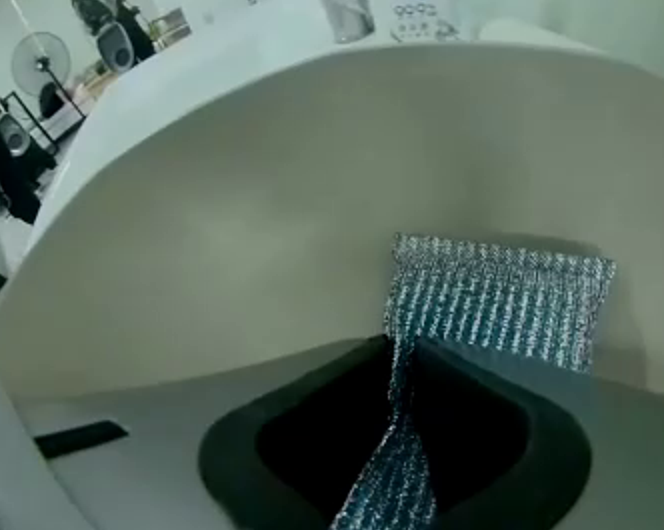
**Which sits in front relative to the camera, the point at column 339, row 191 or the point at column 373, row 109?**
point at column 373, row 109

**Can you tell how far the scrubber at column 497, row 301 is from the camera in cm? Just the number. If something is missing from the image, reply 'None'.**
11.3

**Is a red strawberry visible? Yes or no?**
No.

